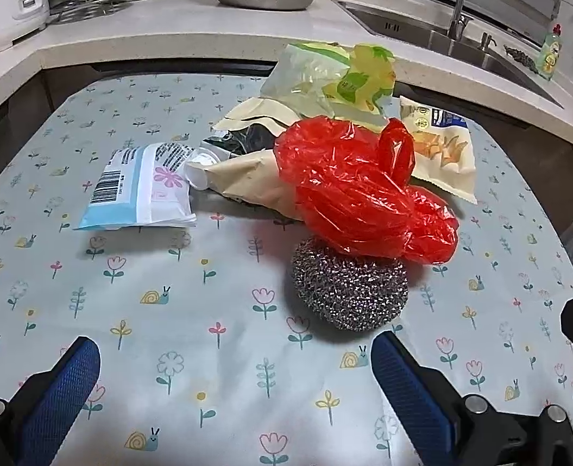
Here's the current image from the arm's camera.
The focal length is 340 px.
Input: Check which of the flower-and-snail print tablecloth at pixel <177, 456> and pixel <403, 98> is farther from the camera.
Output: Pixel <403, 98>
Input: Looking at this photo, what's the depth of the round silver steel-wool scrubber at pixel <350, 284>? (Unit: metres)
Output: About 0.189 metres
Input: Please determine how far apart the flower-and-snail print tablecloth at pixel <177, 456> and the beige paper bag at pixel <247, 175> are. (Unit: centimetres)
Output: About 19.2 centimetres
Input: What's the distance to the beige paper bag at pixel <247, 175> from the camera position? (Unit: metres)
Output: About 0.242 metres
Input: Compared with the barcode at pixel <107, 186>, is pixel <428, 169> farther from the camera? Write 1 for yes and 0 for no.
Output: 1
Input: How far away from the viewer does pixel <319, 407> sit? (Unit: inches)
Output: About 7.0 inches
